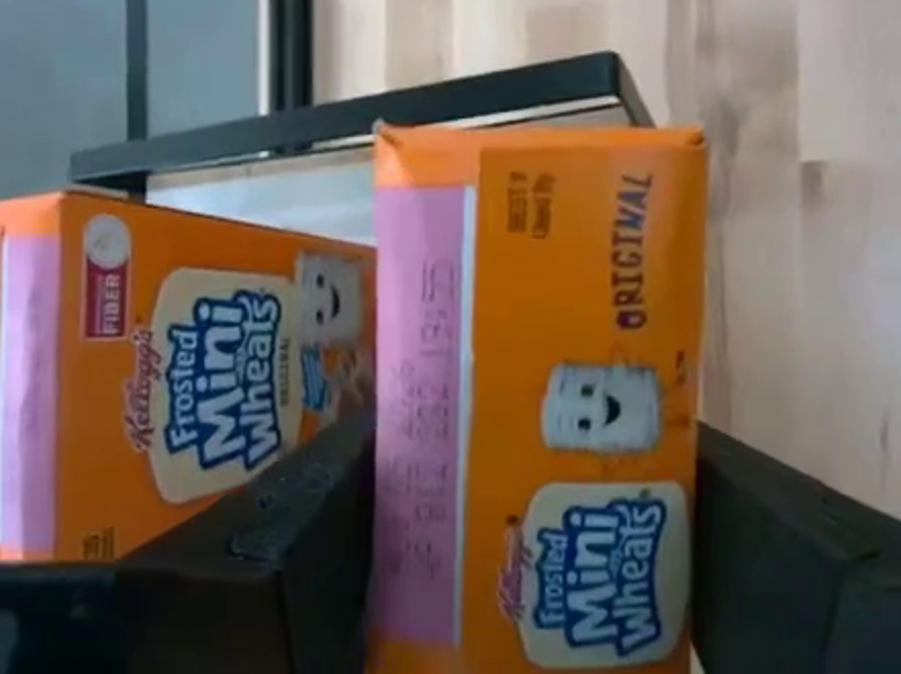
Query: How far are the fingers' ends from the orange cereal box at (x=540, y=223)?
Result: 45 millimetres
